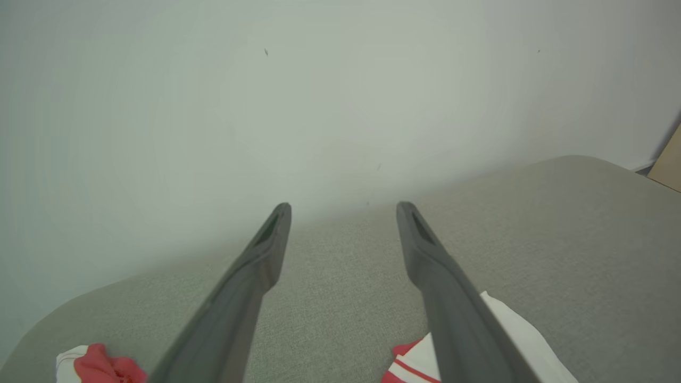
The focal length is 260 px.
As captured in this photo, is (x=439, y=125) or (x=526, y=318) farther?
(x=439, y=125)

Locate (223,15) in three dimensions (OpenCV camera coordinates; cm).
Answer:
(-16.1, -25.4, 34.2)

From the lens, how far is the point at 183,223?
18.72 inches

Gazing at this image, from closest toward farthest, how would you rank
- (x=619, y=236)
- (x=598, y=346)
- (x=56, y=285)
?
(x=598, y=346) < (x=619, y=236) < (x=56, y=285)

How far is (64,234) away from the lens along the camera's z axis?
413mm

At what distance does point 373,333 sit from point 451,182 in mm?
493

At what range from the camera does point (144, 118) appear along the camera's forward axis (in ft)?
1.22

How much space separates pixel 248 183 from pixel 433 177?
1.377ft

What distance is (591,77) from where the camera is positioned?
622 millimetres

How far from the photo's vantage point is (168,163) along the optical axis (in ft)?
1.36

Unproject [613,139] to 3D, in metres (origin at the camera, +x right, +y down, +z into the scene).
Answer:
(0.870, -0.201, 0.788)

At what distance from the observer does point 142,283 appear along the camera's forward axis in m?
0.36

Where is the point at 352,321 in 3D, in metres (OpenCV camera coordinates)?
(0.012, 0.127, 0.276)

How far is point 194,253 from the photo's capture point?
51.4 centimetres

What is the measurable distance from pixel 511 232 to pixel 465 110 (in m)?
0.31

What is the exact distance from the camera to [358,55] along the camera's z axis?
42.6 centimetres

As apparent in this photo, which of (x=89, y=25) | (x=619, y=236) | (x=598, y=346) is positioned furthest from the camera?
(x=619, y=236)

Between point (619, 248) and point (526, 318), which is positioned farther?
point (619, 248)

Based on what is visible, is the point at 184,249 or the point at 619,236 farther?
the point at 184,249

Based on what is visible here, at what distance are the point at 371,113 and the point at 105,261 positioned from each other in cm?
56.7

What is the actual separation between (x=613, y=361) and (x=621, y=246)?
0.18m

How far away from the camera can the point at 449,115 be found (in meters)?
0.55

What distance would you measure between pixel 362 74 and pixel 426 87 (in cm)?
13.7
